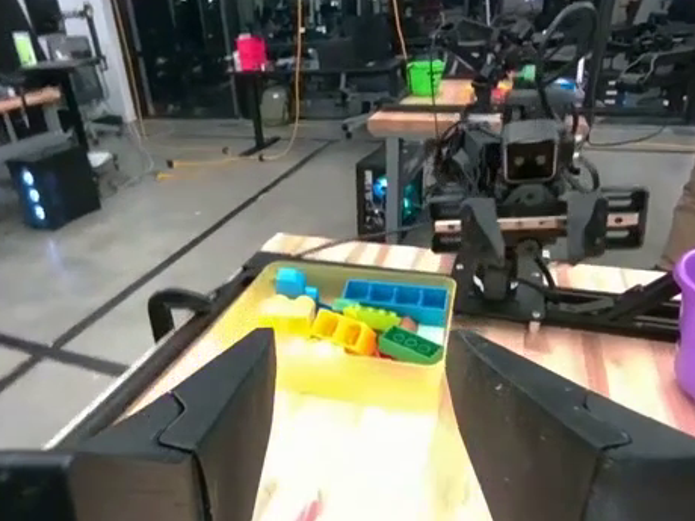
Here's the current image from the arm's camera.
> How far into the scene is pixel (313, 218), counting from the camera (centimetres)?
334.2
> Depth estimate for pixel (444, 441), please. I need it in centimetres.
47.7
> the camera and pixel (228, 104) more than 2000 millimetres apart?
yes
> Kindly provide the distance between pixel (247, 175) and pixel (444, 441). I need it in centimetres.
409.2
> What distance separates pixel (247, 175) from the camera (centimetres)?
433.6
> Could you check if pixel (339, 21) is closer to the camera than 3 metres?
no
